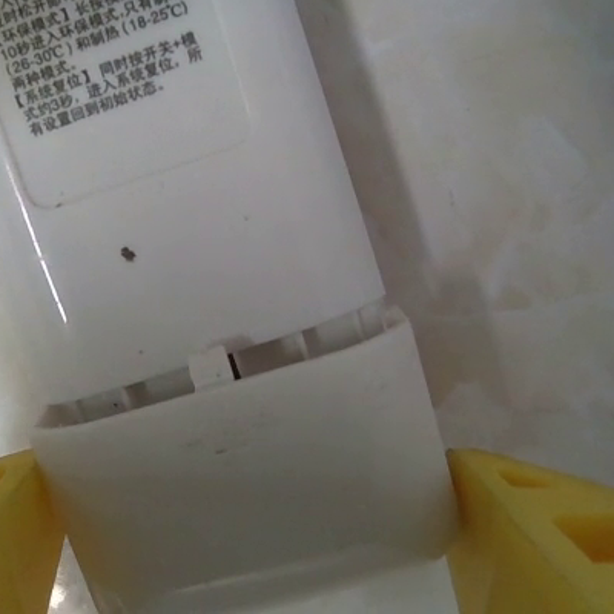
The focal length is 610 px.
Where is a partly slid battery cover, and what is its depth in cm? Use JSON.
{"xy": [249, 461], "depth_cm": 8.2}
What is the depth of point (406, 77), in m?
0.098
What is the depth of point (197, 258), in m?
0.082
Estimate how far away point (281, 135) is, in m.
0.080
